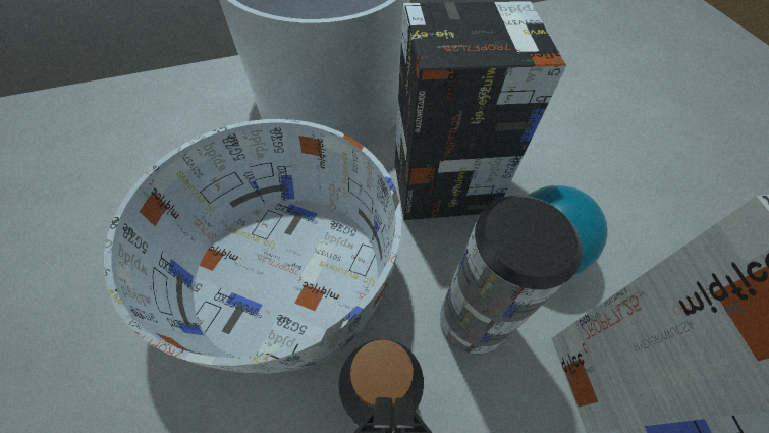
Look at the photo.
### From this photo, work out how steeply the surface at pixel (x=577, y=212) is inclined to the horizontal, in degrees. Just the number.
9

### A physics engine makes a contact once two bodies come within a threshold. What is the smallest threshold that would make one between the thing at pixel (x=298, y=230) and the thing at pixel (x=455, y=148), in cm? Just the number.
2

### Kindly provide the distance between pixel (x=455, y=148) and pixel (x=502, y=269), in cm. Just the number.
12

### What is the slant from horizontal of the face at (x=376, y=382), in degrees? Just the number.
0

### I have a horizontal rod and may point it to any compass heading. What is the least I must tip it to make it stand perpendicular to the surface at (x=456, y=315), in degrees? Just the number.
0

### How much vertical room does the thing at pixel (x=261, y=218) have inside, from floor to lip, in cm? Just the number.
8

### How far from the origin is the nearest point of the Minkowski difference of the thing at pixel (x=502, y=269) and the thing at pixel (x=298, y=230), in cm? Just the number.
4

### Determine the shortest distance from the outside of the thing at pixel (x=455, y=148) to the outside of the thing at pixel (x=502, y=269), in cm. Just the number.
7

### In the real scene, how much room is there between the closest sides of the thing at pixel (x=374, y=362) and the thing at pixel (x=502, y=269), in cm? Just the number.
4

